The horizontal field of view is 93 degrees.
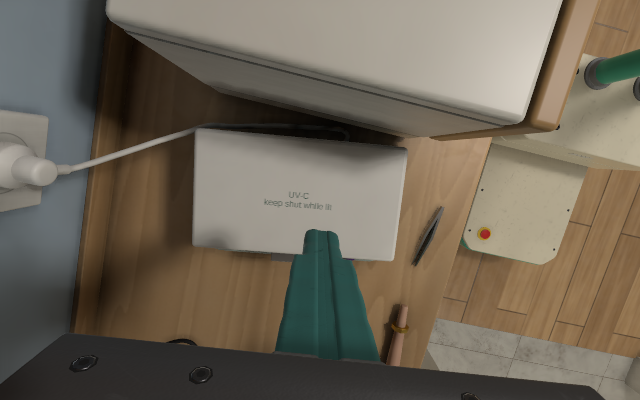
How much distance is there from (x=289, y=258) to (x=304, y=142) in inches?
4.95

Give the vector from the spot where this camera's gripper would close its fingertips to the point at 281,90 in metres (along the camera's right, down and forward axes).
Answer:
(-0.033, -0.125, 0.053)

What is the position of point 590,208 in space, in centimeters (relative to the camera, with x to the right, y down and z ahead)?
(114.0, 3.6, 127.9)

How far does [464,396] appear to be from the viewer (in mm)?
67

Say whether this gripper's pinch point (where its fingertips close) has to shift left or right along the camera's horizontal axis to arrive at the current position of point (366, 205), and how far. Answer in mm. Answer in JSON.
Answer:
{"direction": "right", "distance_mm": 49}

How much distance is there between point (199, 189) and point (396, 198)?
205 millimetres

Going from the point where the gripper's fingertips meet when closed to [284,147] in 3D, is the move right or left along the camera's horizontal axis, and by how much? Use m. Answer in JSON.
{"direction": "left", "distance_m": 0.036}

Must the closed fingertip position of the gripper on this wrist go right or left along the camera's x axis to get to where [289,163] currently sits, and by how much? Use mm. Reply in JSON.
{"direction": "left", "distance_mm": 31}

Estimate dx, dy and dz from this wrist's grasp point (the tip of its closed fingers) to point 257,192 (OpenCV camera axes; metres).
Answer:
(-0.065, -0.040, 0.109)

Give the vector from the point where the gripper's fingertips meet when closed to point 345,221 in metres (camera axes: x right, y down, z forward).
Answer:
(0.027, -0.009, 0.116)

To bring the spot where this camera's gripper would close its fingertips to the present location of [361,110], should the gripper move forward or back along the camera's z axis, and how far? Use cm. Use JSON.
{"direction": "forward", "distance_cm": 5.8}

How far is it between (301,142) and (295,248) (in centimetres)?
11.2

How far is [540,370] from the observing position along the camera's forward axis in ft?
4.569

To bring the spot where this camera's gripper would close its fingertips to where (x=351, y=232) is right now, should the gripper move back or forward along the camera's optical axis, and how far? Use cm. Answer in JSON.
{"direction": "forward", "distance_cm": 11.8}

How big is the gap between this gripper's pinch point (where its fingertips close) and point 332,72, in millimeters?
110

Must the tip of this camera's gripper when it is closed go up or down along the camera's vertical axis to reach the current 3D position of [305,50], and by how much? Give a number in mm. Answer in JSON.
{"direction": "up", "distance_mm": 116}

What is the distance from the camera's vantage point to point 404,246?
421 mm

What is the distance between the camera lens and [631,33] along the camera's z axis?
1.174 meters

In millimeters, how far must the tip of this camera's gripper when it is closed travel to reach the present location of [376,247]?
138

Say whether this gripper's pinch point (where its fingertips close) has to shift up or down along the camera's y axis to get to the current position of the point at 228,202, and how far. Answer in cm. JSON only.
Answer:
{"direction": "up", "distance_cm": 2.9}
